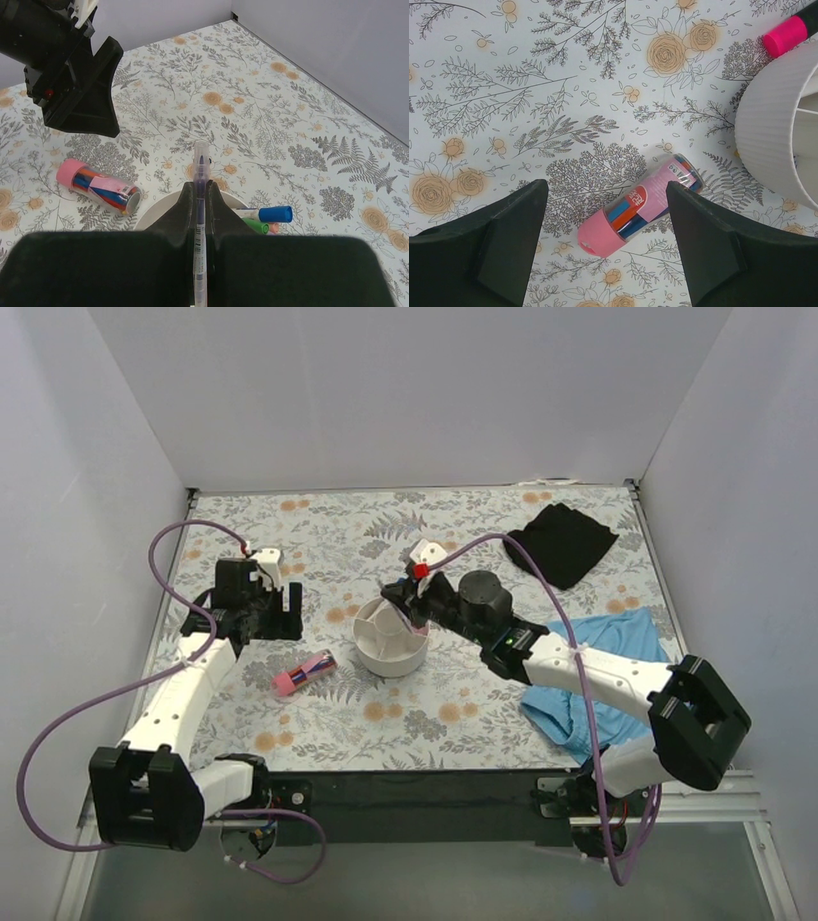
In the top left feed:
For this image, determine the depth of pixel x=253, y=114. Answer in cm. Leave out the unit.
50.4
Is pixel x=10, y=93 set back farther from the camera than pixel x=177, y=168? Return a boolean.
True
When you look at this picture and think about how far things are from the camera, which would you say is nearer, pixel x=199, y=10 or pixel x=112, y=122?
pixel x=112, y=122
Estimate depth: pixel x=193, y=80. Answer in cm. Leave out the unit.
55.3
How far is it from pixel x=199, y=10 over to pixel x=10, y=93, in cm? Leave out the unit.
50.6
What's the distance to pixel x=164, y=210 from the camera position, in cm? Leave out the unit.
28.8
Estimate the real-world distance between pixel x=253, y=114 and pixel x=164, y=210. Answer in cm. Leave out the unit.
29.8
